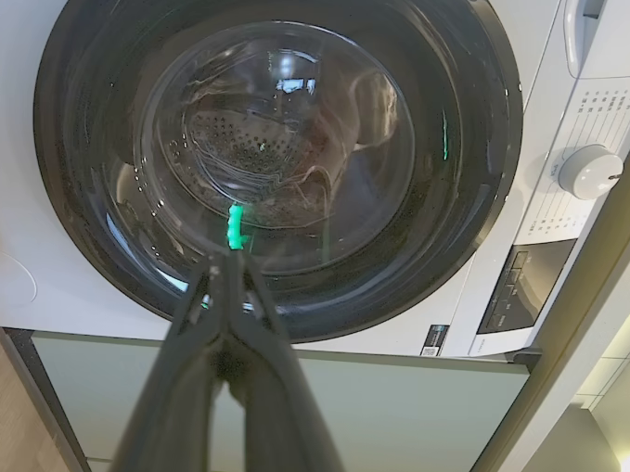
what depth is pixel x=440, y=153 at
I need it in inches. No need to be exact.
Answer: roughly 19 in
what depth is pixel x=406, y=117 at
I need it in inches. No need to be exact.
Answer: roughly 18 in
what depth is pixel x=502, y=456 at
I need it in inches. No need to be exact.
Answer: roughly 33 in
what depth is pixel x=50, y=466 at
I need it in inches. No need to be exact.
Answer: roughly 38 in
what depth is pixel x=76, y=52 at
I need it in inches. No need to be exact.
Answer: roughly 15 in
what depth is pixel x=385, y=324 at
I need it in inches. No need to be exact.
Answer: roughly 25 in
